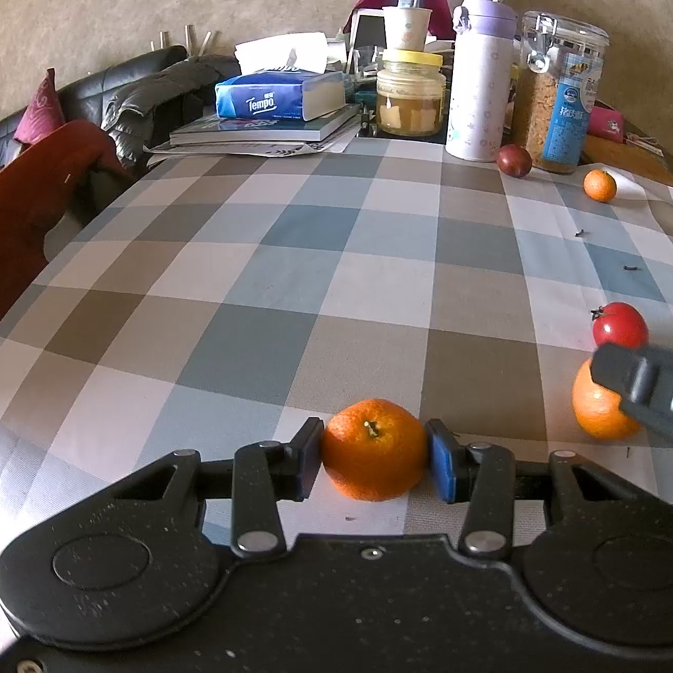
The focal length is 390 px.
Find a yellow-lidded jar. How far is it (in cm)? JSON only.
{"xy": [412, 99], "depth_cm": 40.4}
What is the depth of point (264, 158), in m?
0.396
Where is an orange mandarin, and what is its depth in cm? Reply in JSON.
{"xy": [373, 448], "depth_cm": 12.8}
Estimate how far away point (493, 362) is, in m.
0.202
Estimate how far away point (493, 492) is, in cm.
7.5
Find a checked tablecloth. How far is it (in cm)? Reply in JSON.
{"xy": [288, 290], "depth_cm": 23.8}
